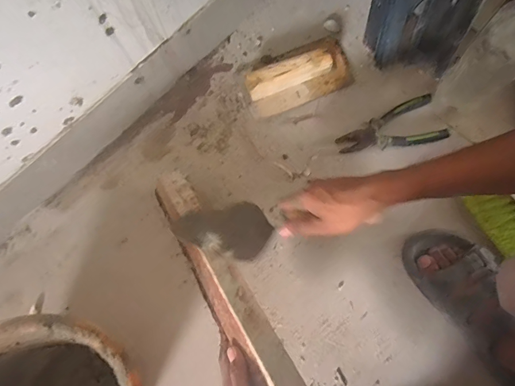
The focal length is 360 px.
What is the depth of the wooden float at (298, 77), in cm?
62.3
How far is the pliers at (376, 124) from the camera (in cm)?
60.9
